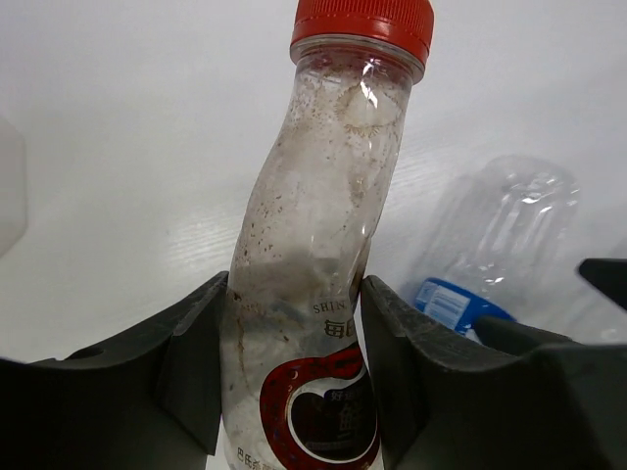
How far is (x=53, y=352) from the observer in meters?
0.25

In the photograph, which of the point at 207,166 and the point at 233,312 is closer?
the point at 233,312

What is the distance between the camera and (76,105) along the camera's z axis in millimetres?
262

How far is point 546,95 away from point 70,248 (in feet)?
1.24

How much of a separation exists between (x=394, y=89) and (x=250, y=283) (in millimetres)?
76

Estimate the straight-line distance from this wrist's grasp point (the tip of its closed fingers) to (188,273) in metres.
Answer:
0.14

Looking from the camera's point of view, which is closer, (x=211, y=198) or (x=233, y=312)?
(x=233, y=312)

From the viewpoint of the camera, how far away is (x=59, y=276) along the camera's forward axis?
25.4cm

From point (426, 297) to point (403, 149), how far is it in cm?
11.2

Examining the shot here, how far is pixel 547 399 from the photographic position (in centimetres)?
3.9

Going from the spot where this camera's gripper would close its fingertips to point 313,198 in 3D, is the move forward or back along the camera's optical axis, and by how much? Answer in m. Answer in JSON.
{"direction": "back", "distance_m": 0.034}

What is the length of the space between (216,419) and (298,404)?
0.03 metres

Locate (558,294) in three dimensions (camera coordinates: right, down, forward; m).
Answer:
(0.192, 0.043, 0.301)

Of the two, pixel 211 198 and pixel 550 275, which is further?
pixel 550 275

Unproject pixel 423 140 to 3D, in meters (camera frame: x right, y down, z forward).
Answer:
(0.082, -0.077, 0.293)

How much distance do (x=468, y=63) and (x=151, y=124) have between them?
247 millimetres

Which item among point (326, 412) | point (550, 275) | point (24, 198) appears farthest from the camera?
point (550, 275)

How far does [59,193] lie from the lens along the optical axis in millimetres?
257

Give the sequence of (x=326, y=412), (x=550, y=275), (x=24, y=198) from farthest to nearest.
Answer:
1. (x=550, y=275)
2. (x=24, y=198)
3. (x=326, y=412)

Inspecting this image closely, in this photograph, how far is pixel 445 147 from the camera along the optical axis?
0.968 ft

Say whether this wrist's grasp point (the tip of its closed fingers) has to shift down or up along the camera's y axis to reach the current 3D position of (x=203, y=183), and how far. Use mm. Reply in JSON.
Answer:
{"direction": "up", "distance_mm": 56}

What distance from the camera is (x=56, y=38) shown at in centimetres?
26.3

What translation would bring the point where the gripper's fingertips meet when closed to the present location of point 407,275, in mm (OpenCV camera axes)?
(73, 10, 135)

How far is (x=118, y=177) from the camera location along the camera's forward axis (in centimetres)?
26.3

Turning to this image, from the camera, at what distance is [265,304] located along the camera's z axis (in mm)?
114

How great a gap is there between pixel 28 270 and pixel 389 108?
0.26 metres

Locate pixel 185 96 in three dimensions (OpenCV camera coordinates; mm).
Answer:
(-93, -103, 272)
